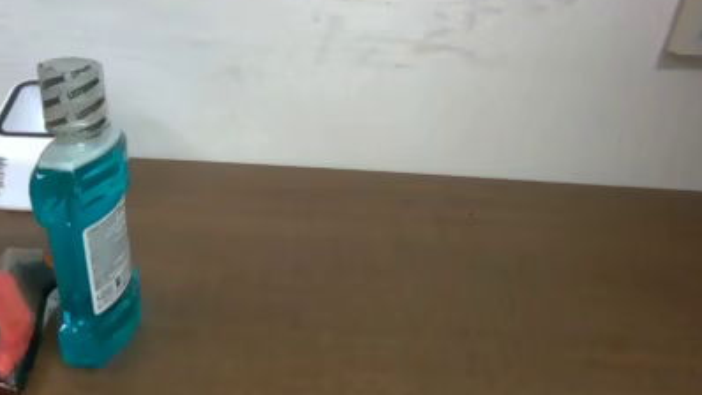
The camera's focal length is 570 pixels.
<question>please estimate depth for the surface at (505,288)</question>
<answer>17.9 inches</answer>
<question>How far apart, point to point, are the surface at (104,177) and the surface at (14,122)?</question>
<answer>10.9 inches</answer>
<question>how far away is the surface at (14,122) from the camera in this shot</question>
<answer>19.4 inches</answer>
